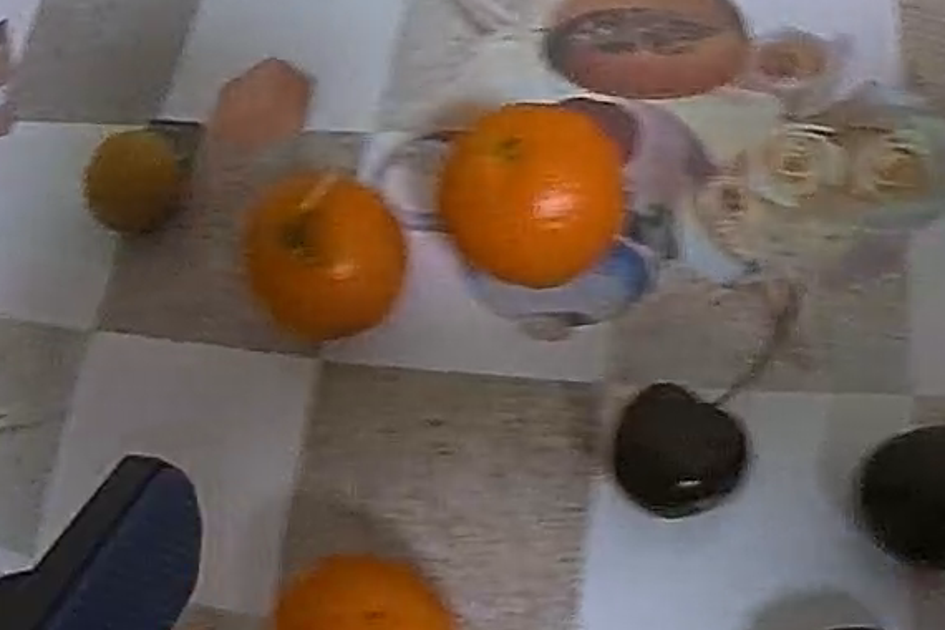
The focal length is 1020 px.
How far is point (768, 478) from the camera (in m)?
0.20
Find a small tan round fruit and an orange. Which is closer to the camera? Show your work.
Small tan round fruit: at (130, 184), depth: about 23.5 cm
Orange: at (534, 176), depth: about 20.8 cm
Comparison: 20.8 < 23.5
Closer to the camera: orange
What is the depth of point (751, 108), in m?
0.25
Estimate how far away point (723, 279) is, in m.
0.23
